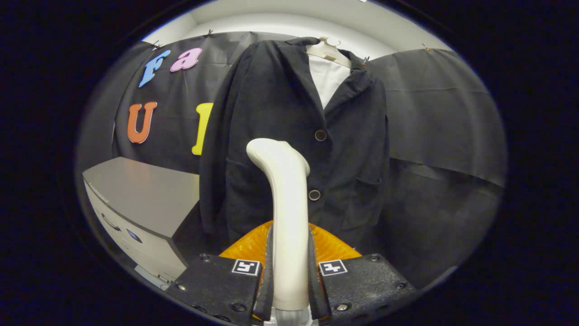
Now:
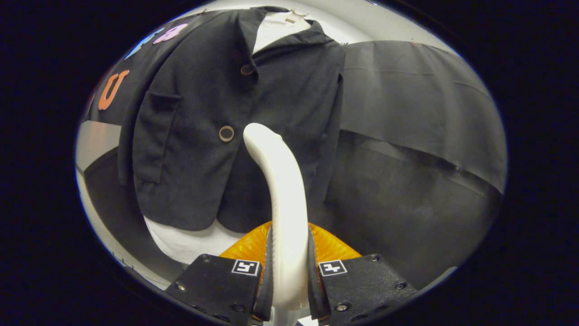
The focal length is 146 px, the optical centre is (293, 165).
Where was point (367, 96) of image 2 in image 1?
[405, 121]
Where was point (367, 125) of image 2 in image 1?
[408, 150]
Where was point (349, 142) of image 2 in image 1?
[394, 168]
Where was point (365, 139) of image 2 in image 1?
[407, 164]
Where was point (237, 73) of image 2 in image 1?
[314, 138]
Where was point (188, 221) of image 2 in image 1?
hidden
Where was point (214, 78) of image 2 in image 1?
[296, 144]
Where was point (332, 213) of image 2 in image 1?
[383, 230]
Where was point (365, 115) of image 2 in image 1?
[406, 141]
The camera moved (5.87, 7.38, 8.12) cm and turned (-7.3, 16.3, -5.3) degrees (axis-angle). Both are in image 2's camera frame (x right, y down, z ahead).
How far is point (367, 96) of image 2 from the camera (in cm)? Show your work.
Match in image 1: (405, 121)
Lens distortion: too large to triangulate
Estimated depth: about 45.8 cm
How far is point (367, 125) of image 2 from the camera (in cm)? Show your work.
Match in image 1: (408, 150)
Lens distortion: too large to triangulate
Estimated depth: about 46.4 cm
